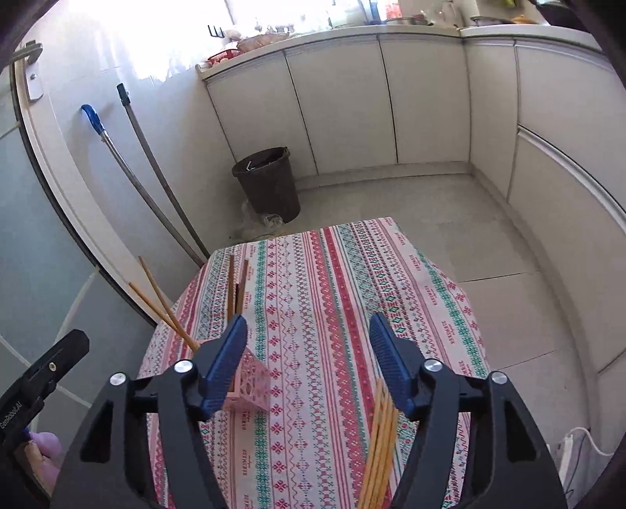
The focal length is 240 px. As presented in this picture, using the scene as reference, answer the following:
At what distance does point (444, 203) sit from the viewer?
0.913 m

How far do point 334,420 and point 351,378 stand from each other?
63 mm

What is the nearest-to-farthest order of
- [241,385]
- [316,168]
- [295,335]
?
[241,385] < [295,335] < [316,168]

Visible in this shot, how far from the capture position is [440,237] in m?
0.786

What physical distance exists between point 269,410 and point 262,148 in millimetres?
1107

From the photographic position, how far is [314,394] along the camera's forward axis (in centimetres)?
29.0

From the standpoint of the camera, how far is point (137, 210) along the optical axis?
0.538 meters

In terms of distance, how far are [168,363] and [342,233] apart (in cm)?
44.6

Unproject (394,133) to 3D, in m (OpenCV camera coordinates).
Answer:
(0.395, -0.574, 0.953)

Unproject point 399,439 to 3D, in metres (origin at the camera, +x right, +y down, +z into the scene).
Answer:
(0.110, 0.219, 0.216)

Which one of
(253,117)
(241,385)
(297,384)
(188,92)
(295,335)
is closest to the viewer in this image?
(241,385)

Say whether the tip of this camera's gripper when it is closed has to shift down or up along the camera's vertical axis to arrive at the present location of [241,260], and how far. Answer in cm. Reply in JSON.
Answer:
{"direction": "up", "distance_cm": 3.3}

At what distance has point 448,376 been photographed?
6.5cm

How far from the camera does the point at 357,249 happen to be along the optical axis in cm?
46.1

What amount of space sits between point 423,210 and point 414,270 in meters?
0.644

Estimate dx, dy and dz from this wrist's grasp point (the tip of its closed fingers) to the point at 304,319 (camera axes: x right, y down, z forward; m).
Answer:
(-0.008, 0.060, 0.248)

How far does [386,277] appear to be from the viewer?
0.395 metres

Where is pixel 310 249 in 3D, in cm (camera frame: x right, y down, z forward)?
(0.3, -1.8, 49.3)

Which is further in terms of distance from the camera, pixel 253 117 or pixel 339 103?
pixel 253 117

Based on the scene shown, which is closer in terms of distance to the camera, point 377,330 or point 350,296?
point 377,330

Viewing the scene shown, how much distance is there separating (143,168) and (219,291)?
0.467 metres

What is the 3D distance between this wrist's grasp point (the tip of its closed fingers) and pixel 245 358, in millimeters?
172

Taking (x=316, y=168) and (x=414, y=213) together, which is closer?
(x=414, y=213)

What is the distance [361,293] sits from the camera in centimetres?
38.2

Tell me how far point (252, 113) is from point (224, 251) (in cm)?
75.2

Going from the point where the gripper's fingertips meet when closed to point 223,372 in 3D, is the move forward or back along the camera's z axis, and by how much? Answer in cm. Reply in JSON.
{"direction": "back", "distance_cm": 5.0}

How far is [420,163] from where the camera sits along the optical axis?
40.79 inches
